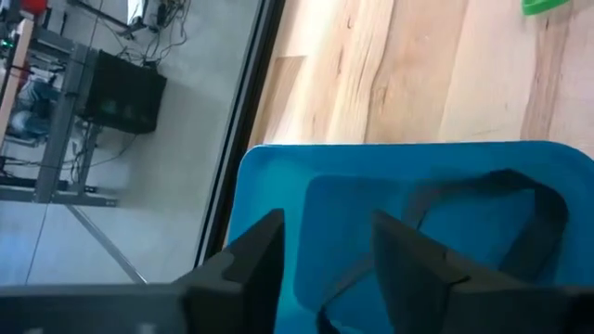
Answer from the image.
Q: Determine the distance from point (40, 129) to point (383, 154).
1: 2.87 m
2: 0.88 m
3: 1.59 m
A: 1
Q: Need depth of point (106, 41) from the camera.
1: 4.55 m
2: 2.90 m
A: 2
Q: For this image, determine the depth of point (464, 183).
1: 0.17 m
2: 0.12 m
A: 1
Q: Where along the depth axis is point (40, 129), counting from the camera?
1: 1.25 m
2: 2.22 m
A: 2
